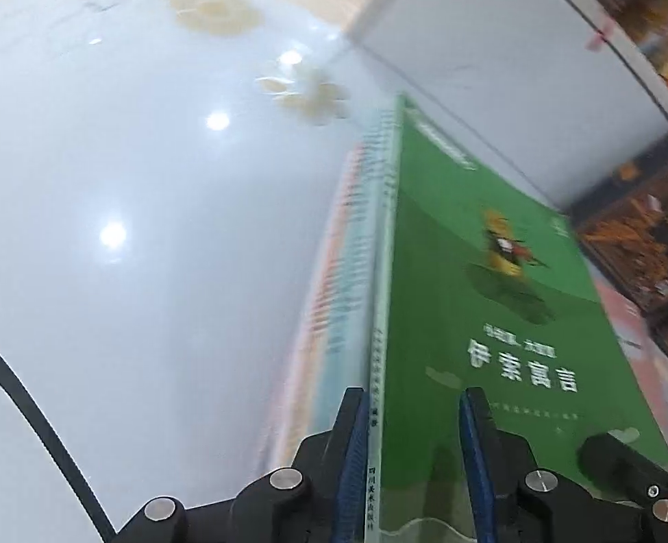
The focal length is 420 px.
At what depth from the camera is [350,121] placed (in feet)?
1.017

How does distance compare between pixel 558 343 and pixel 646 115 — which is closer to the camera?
pixel 558 343

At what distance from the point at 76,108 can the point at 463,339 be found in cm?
24.3

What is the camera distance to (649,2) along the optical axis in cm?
26.1

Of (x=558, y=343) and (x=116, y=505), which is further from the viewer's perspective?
(x=558, y=343)

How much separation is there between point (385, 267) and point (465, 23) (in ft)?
0.967

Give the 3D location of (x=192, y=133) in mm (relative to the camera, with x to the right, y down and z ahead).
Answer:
(-87, -82, 235)

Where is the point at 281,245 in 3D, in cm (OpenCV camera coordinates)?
(-2.8, -1.4, 22.7)

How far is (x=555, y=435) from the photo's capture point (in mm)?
146

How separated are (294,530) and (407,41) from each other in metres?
0.398

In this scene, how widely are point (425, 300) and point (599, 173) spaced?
34.2 cm

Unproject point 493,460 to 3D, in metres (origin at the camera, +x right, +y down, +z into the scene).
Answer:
(0.033, 0.041, 0.080)

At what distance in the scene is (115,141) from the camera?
20.7 centimetres

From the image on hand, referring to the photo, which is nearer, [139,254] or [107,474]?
[107,474]

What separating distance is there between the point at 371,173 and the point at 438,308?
7.1 cm

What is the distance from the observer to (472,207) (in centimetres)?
21.5

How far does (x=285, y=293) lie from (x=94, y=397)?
4.26 inches

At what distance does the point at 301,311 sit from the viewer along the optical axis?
0.704 ft

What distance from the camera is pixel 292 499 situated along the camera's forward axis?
73 millimetres

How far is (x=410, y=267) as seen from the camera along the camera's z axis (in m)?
0.160

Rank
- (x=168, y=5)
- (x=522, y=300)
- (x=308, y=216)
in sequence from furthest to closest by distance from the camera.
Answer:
1. (x=168, y=5)
2. (x=308, y=216)
3. (x=522, y=300)

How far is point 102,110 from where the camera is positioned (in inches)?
8.28

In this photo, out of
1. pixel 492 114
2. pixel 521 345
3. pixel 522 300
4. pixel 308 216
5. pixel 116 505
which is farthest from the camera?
pixel 492 114
